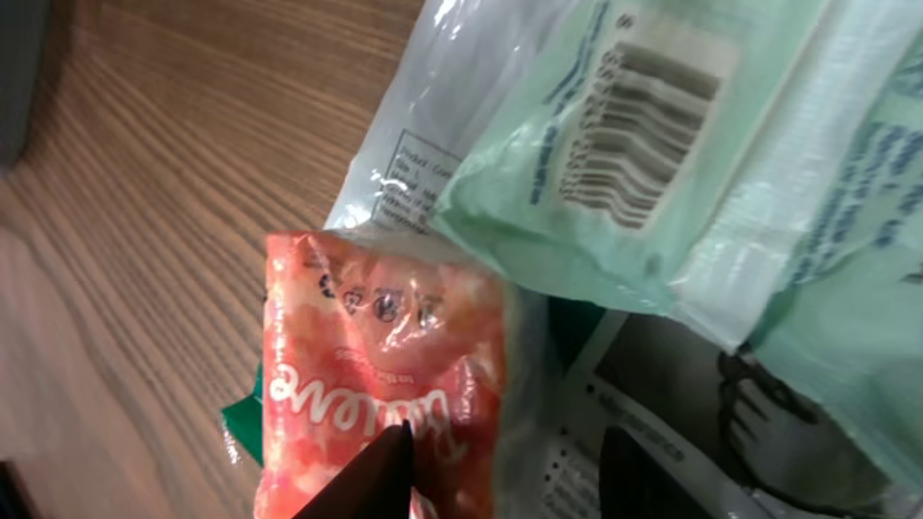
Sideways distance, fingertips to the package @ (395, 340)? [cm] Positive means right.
-1.9
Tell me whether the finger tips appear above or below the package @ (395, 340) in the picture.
below
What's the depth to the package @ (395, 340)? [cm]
8.9
